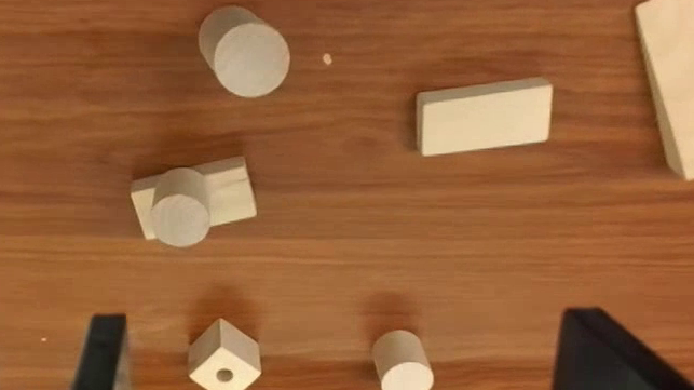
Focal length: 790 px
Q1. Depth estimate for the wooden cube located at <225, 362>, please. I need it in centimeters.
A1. 43.6 centimeters.

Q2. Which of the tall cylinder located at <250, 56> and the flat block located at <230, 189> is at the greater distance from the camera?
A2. The flat block.

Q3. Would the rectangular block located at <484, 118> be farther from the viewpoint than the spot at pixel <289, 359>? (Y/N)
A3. N.

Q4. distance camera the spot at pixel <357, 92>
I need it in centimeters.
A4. 40.5 centimeters.

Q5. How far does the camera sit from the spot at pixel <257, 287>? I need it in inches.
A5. 17.5 inches.

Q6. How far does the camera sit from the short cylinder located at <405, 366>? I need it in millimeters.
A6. 446 millimeters.

